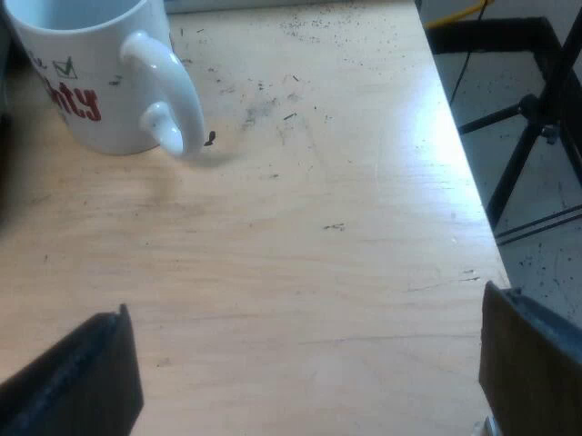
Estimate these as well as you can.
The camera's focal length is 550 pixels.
the camera and point x=265, y=395 more than 0.1 metres apart? -> Yes
Find the depth of the mug @ x=82, y=82. I need it in meters. -> 0.301
What's the range from the camera to the counter @ x=319, y=226, in meters? -> 0.324
